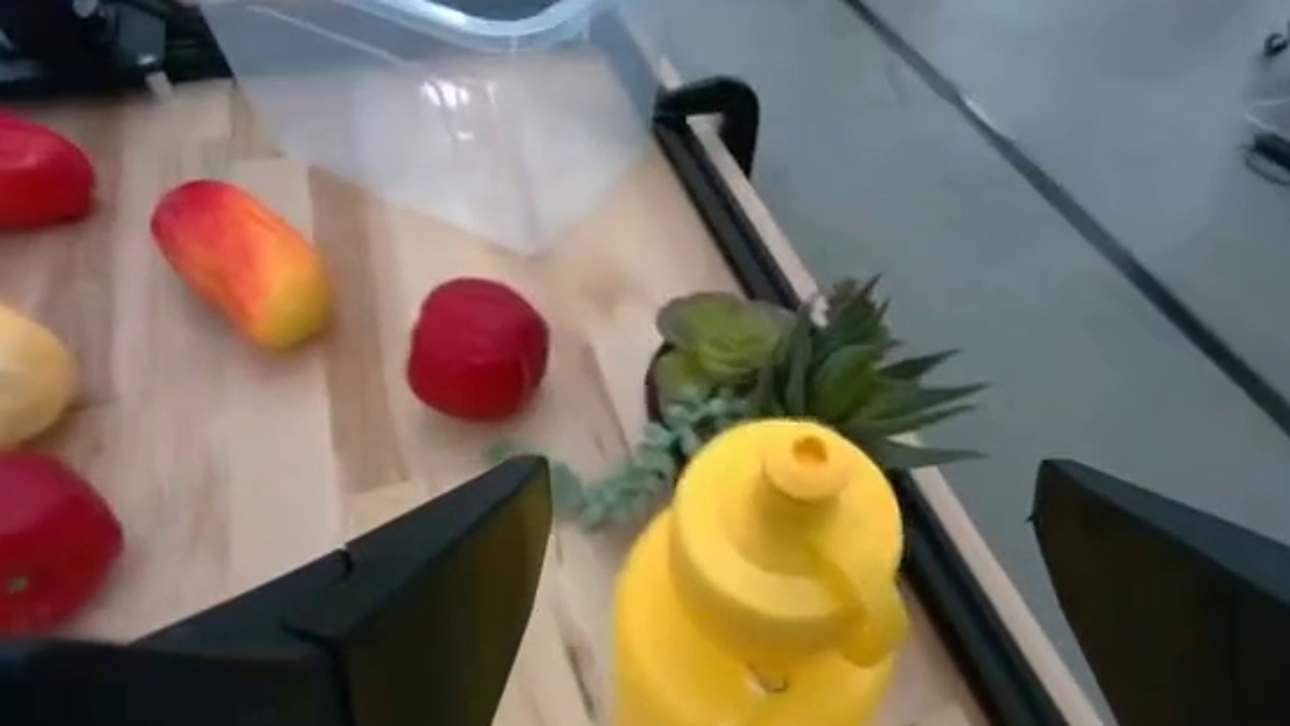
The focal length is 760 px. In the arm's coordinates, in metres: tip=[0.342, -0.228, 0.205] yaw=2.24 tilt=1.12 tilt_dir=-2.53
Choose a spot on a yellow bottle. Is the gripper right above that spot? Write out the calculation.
Yellow bottle: at (759, 568)
Spot straight below the gripper: (748, 631)
Gap right in the picture ~ 0.001 m
Gap up in the picture ~ 0.007 m
Picture right, in the arm's axes = (cos(yaw), sin(yaw)) = (cos(2.24), sin(2.24)) = (-0.620, 0.784)
Picture up, in the arm's axes = (-sin(yaw), cos(yaw)) = (-0.784, -0.620)
Move = gap right * picture right + gap up * picture up = 0.001 * (-0.620, 0.784) + 0.007 * (-0.784, -0.620) = (-0.006, -0.004) m
Target = tip + move = (0.342, -0.228) + (-0.006, -0.004) = (0.336, -0.232) m
Distance to move = sqrt((-0.006)**2 + (-0.004)**2) = 0.007 m
Lined up (within 0.02 m)? 0.007 < 0.02, so yes
